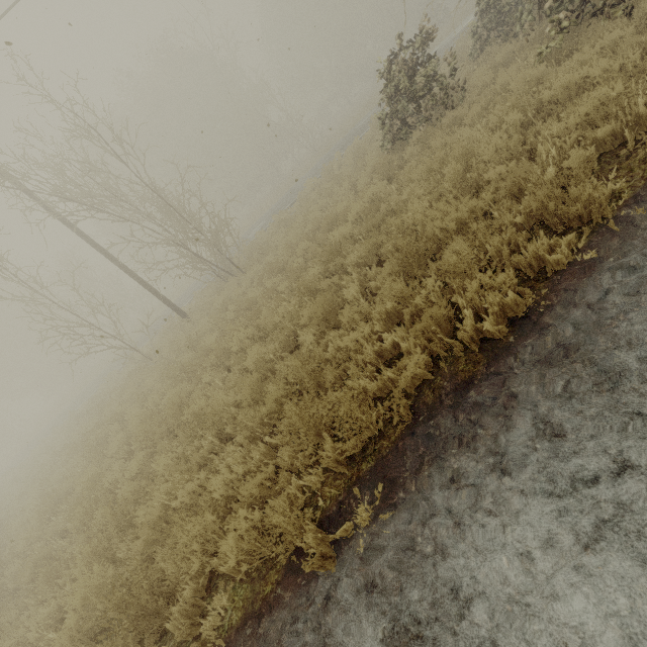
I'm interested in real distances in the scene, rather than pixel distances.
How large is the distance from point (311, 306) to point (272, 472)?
2.94 metres

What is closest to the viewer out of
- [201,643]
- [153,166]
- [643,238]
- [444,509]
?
[444,509]

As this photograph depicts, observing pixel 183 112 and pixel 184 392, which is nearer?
pixel 184 392

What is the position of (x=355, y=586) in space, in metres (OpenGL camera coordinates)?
(0.28, -2.29, -2.81)

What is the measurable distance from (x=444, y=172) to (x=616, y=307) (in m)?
4.00

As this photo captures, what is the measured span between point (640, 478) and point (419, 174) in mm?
6373

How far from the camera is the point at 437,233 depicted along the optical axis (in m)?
4.61

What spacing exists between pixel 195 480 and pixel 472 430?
422 centimetres

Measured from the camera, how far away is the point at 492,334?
135 inches

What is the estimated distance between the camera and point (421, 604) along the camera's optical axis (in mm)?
2459

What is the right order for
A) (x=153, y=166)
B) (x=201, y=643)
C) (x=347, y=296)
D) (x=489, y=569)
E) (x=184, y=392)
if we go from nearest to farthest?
1. (x=489, y=569)
2. (x=201, y=643)
3. (x=347, y=296)
4. (x=184, y=392)
5. (x=153, y=166)

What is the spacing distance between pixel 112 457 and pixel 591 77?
1330 centimetres

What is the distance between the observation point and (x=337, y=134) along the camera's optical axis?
1082 inches

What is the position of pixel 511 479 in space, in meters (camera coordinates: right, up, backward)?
(1.50, -1.25, -2.58)

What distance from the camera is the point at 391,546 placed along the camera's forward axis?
9.30 feet

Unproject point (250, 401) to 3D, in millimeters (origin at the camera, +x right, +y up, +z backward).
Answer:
(-1217, -1301, -5371)

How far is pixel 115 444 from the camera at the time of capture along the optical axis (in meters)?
8.80

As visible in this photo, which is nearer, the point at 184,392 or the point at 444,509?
the point at 444,509

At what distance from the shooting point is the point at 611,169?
3.99 m

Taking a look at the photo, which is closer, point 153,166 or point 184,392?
point 184,392

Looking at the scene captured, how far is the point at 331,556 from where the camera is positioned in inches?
120
